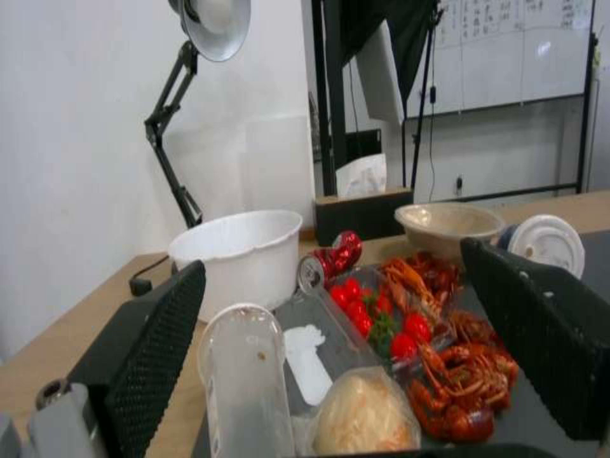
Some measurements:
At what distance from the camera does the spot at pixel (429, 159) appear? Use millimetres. 2919
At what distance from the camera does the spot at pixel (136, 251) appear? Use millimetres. 827
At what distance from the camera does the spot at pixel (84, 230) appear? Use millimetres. 811
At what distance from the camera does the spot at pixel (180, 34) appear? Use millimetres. 723
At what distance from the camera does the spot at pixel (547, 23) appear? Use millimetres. 2368
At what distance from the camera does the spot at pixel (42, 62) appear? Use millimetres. 726
